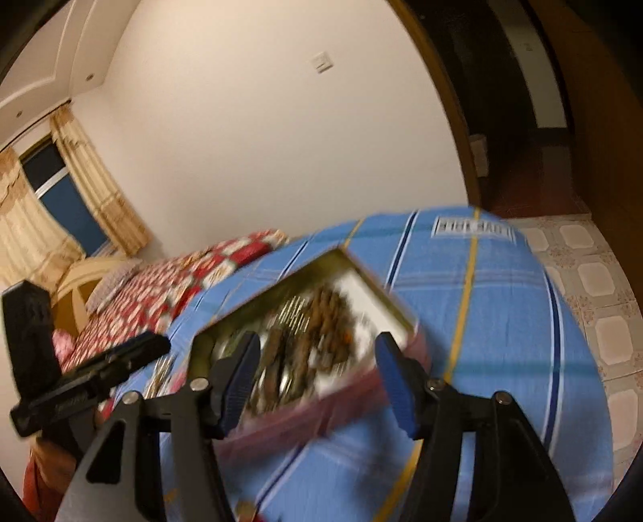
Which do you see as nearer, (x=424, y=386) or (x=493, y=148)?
(x=424, y=386)

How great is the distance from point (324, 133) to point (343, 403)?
50.52 inches

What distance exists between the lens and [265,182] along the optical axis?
151.9cm

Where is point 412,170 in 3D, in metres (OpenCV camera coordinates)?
(0.488, -0.518, 1.081)

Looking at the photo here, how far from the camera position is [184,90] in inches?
46.20

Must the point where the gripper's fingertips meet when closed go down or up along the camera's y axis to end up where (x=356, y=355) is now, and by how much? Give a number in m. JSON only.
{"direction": "down", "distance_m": 0.029}

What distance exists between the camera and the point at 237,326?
269 mm

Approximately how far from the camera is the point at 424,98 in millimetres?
802

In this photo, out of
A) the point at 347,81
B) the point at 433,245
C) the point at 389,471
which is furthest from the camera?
the point at 347,81

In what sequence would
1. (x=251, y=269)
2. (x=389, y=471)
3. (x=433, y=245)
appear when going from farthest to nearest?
(x=251, y=269)
(x=433, y=245)
(x=389, y=471)

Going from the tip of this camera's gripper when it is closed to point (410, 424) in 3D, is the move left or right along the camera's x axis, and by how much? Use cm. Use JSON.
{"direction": "right", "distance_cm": 3.0}

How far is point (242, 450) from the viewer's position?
0.141 m

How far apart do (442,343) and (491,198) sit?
5.232 ft

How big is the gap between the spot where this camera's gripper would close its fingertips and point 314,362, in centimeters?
8.1

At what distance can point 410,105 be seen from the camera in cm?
85.4

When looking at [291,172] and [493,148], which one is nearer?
[291,172]

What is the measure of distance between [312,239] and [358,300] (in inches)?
6.46

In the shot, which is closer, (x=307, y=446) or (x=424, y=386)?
(x=424, y=386)

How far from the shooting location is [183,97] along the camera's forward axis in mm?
1214

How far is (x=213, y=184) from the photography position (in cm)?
172.2

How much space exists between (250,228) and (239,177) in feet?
1.486

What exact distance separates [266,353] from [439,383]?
0.179m

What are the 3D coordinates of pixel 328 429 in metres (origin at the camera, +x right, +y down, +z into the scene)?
(0.010, 0.111, 0.150)

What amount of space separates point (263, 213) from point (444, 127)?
1316 millimetres

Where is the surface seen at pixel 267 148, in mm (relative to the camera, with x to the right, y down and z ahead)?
(-284, -758, 1332)

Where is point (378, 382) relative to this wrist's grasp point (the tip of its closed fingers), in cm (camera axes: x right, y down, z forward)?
(3.9, 3.1, 1.0)

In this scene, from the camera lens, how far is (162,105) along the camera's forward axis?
4.269ft
